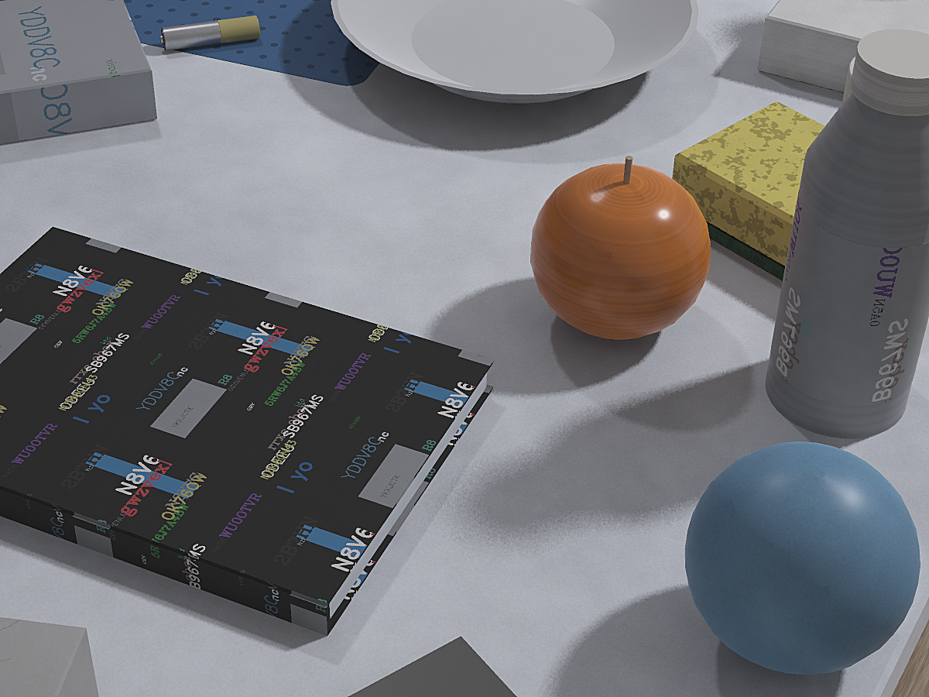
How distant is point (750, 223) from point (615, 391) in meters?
0.098

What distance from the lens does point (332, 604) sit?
1.661 feet

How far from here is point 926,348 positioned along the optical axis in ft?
2.020

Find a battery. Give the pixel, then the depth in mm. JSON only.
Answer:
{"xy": [210, 32], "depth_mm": 768}

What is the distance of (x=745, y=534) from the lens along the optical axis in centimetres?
46.2

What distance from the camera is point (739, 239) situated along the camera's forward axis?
652 mm

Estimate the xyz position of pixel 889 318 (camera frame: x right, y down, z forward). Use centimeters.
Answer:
(13.7, -1.0, 54.4)

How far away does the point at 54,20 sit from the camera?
739 millimetres

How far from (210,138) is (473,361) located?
196 mm

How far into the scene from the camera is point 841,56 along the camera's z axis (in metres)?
0.743

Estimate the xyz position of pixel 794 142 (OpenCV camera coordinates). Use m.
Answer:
(0.131, -0.081, 0.667)

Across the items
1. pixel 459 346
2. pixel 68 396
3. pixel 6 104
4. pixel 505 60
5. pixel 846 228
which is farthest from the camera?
pixel 505 60

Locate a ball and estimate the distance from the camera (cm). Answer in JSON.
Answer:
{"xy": [802, 557], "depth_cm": 45.5}

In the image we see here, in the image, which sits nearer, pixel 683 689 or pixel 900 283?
pixel 683 689

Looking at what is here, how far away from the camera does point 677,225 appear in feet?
1.908

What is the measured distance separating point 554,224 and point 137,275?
0.155m

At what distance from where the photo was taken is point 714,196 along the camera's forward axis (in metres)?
0.652

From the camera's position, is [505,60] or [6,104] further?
[505,60]

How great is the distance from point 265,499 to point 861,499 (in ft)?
0.603
